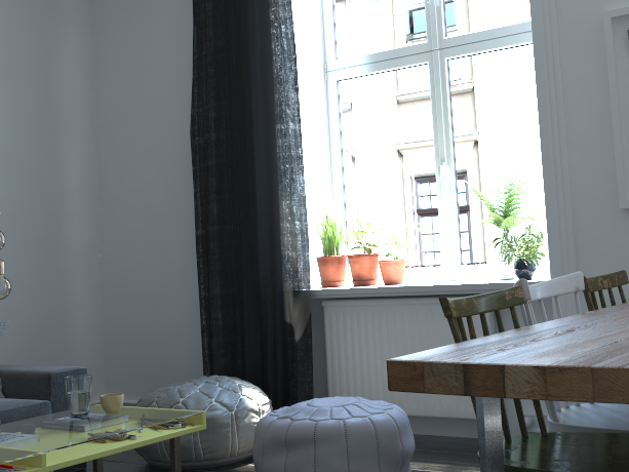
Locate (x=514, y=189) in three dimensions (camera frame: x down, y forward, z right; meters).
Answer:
(-0.25, 4.77, 1.07)

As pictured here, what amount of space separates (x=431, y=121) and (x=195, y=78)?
1.41 meters

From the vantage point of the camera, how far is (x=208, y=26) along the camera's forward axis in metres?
5.22

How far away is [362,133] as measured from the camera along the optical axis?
211 inches

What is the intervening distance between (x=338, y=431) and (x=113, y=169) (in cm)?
324

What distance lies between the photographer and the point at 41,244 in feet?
18.6

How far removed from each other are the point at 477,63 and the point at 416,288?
132cm

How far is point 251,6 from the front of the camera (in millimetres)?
5029

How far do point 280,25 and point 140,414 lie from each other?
18.7ft

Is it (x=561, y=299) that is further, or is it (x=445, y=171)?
(x=445, y=171)

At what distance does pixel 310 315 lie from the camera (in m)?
4.86

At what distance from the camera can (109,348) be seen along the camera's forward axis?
597 cm

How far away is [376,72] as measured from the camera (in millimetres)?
5283

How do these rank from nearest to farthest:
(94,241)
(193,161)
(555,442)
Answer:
(555,442) → (193,161) → (94,241)

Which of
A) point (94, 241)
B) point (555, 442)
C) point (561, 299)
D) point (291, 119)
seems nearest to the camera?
point (555, 442)

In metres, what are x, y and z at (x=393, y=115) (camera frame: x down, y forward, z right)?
(-0.70, 5.22, 0.46)

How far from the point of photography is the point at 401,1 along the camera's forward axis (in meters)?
5.18

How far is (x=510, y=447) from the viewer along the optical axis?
2225 mm

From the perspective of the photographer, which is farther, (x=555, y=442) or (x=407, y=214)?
(x=407, y=214)

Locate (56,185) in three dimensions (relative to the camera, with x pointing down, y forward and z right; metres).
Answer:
(-0.32, 5.78, -1.62)

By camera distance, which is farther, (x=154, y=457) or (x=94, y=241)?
(x=94, y=241)

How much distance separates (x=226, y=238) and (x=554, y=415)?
293 centimetres

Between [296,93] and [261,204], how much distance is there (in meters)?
0.64
